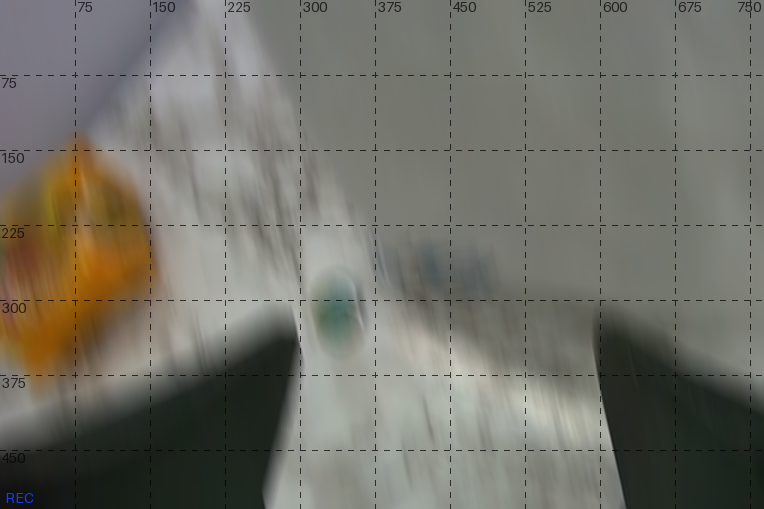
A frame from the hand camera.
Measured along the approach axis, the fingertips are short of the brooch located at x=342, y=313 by 18 cm.
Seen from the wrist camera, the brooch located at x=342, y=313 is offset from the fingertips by 9 cm left.
